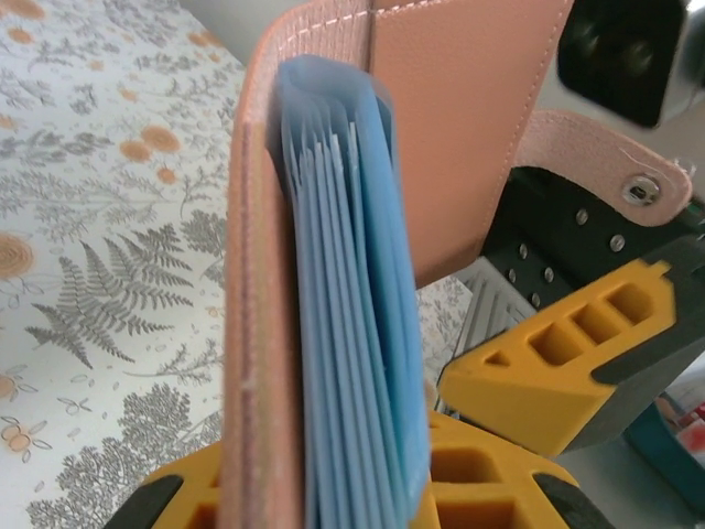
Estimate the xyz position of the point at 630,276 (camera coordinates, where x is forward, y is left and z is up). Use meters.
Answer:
(0.116, -0.076, -0.003)

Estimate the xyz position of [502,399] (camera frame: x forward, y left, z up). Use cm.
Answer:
(11.1, -4.0, -3.5)

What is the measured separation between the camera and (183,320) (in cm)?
36.4

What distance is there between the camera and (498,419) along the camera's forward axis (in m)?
0.116

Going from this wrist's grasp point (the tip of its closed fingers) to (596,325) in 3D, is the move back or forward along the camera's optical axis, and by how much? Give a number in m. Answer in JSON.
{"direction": "forward", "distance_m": 0.020}

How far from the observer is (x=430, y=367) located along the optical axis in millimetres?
522

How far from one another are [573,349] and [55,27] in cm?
60.2

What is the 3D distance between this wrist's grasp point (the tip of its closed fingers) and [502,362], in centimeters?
4.4

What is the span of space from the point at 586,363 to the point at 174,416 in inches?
11.54

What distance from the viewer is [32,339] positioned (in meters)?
0.289

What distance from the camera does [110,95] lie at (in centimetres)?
46.6

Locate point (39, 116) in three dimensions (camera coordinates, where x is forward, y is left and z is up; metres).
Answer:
(0.395, 0.284, 0.137)

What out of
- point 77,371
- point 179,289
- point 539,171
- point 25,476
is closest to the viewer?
point 539,171

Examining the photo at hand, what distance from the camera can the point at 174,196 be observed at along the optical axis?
1.436ft

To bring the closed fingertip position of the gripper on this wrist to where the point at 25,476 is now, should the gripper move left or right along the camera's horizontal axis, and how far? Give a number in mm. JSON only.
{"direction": "left", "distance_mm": 187}

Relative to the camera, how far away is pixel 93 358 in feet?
0.999

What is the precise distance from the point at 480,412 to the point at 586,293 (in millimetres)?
43

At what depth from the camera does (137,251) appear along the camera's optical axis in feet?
1.232

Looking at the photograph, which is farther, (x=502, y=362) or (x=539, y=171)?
(x=539, y=171)

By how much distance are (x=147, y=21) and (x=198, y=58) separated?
0.079 meters

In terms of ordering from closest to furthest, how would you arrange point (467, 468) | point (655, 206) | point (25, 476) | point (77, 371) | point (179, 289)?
point (467, 468)
point (655, 206)
point (25, 476)
point (77, 371)
point (179, 289)

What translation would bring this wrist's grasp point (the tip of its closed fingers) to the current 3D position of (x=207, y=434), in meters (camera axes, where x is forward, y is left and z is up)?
(0.228, 0.106, -0.092)

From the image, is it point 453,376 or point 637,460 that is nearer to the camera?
point 453,376

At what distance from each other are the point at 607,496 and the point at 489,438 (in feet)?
2.226

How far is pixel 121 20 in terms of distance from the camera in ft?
1.827

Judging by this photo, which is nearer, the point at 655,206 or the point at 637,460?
the point at 655,206
